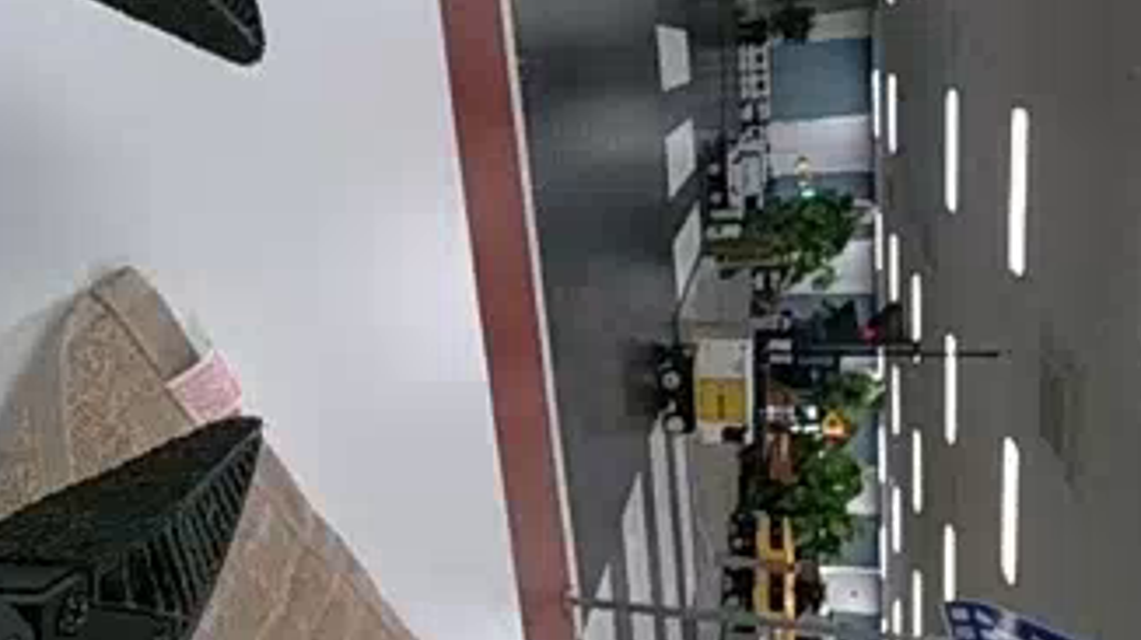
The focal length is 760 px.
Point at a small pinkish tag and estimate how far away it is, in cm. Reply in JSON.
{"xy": [204, 389], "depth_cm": 25.9}
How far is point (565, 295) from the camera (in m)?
3.664
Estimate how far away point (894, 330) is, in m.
6.420
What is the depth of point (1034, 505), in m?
5.673
